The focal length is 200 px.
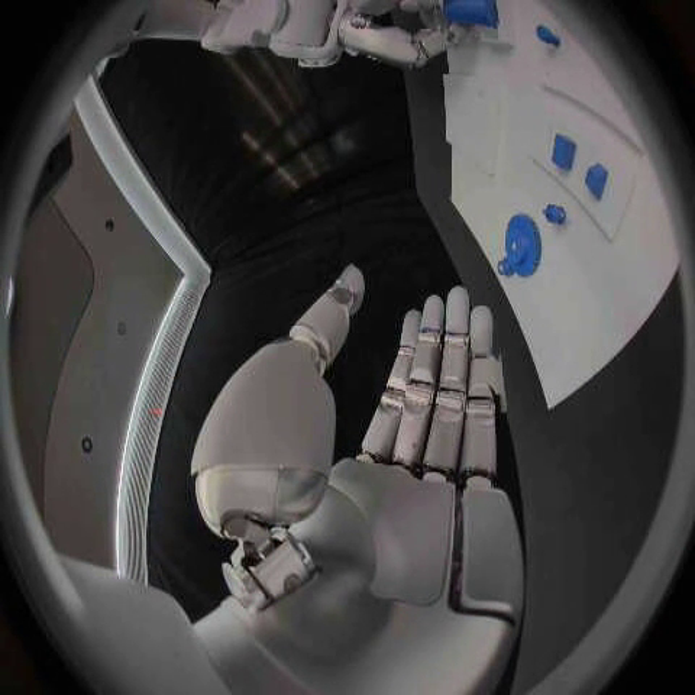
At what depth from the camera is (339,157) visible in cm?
87.2

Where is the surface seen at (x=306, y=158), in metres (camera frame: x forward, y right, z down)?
(0.878, -0.244, -0.830)

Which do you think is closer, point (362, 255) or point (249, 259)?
point (362, 255)

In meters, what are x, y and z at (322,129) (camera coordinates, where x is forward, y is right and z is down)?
(0.749, -0.142, -0.871)

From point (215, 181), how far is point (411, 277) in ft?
4.368

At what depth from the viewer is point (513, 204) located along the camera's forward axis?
0.151 m

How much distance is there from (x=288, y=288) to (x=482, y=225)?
0.942 metres

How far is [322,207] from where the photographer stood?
3.619ft

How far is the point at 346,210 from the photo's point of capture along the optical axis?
105.4 cm

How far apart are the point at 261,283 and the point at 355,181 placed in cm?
74.7

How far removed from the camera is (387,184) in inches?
37.94

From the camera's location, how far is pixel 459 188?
26.9 centimetres

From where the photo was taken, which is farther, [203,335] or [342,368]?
[203,335]

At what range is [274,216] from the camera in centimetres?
120.0

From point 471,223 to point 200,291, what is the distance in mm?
2035

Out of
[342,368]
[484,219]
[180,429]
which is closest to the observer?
[484,219]

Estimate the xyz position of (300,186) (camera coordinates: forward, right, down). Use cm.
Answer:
(101.8, -30.3, -78.1)

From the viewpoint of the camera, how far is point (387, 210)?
934 mm

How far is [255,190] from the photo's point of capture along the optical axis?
3.382 ft

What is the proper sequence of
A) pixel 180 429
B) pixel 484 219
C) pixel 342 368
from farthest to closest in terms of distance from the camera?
1. pixel 180 429
2. pixel 342 368
3. pixel 484 219

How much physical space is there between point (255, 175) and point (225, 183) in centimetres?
24.4

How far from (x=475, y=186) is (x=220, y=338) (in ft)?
4.530

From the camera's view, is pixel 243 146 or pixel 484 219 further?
pixel 243 146
